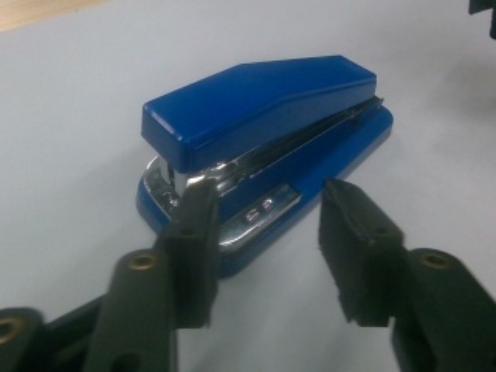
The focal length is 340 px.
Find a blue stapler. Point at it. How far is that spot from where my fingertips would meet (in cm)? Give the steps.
Where the fingertips would meet: pixel (266, 208), depth ≈ 11.4 cm
Blue stapler: pixel (267, 127), depth ≈ 11.5 cm
Forward = object depth − fingertip depth = 11.5 − 11.4 = 0.1 cm
Right of the fingertips ≈ 0.1 cm
Down from the fingertips ≈ -2.7 cm
Distance = √(forward² + right² + down²) = √(0.1² + 0.1² + (-2.7)²) = 2.7 cm
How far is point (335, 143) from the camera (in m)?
0.161
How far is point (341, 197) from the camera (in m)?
0.087
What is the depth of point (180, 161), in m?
0.097
